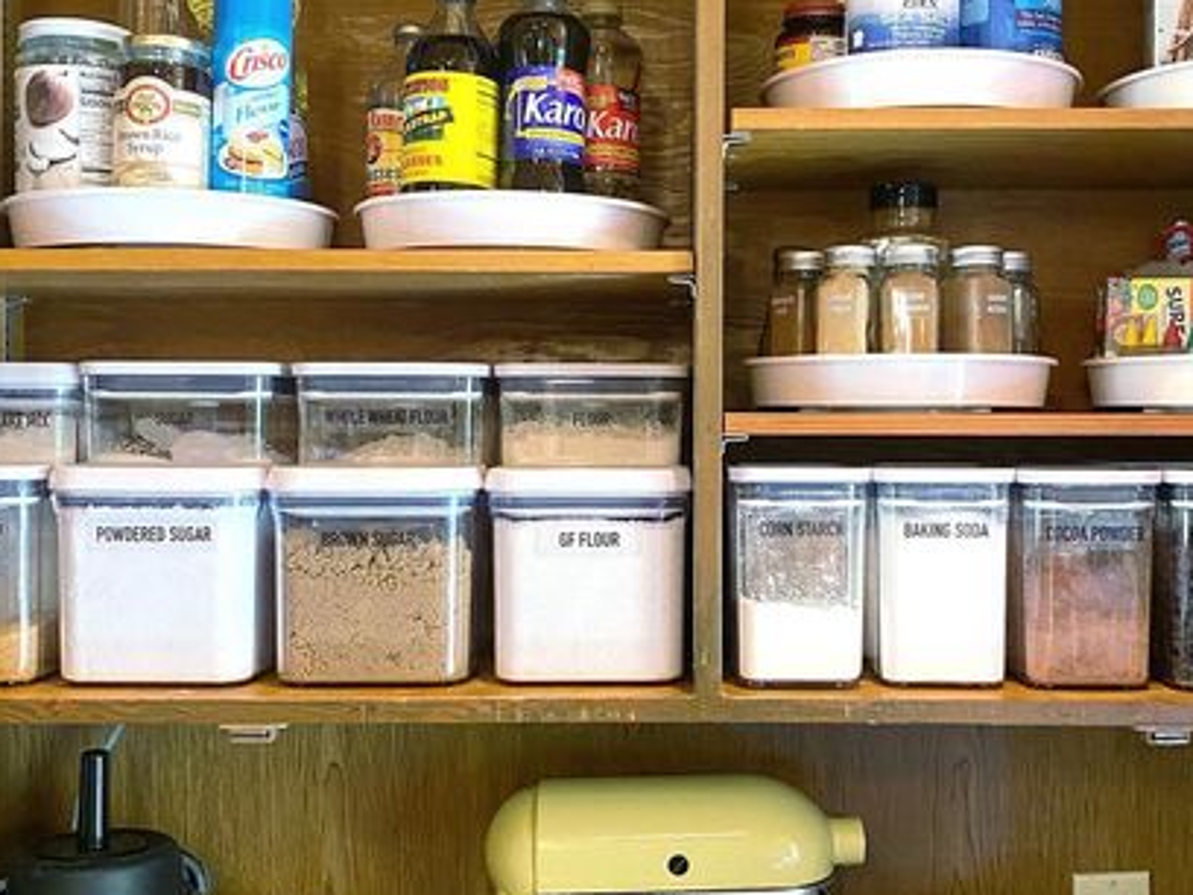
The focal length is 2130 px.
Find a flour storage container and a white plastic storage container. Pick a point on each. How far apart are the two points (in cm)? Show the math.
Flour storage container: at (165, 571), depth: about 152.4 cm
White plastic storage container: at (589, 574), depth: about 153.4 cm
Gap in the image plane: about 30.3 cm
Depth gap = 153.4 - 152.4 = 1.0 cm
Distance = sqrt(gap in the image plane^2 + depth gap^2) = sqrt(30.3^2 + 1.0^2) = 30.3 cm
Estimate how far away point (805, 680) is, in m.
1.531
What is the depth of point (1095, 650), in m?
1.534
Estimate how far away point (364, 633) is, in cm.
153.0
